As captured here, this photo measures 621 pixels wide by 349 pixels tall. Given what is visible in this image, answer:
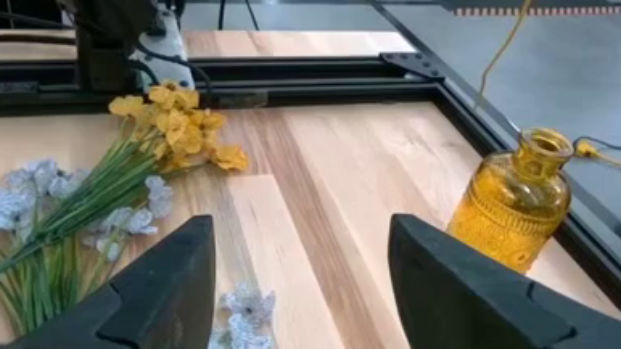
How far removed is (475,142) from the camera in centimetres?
56.0

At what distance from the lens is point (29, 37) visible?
0.544 m

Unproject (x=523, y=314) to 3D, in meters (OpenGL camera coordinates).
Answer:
(0.026, -0.017, -0.068)

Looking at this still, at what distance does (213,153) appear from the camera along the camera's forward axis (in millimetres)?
454

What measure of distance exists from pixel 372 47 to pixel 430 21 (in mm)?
2613

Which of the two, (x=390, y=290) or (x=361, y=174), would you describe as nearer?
(x=390, y=290)

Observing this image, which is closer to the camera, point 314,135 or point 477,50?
point 314,135

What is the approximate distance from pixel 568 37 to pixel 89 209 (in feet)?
11.544

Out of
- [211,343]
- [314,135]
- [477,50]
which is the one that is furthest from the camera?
[477,50]

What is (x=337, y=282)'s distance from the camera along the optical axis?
391 millimetres

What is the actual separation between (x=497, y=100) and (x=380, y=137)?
2.173 metres

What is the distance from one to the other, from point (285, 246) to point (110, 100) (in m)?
0.231

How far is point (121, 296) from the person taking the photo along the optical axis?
0.219ft

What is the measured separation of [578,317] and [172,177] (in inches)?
15.73

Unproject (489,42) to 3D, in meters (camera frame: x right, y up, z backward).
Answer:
(1.016, 0.758, -3.038)

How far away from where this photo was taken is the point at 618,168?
2.281 metres

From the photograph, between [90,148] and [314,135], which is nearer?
[90,148]

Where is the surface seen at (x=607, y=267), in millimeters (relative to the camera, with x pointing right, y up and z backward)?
(235, -74, -440)

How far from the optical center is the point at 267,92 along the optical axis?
1.776 feet

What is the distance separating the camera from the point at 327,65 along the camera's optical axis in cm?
60.4

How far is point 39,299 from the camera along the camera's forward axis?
1.014 ft

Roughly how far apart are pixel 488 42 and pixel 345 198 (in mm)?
2856

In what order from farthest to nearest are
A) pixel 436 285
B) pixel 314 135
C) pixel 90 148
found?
pixel 314 135 > pixel 90 148 > pixel 436 285
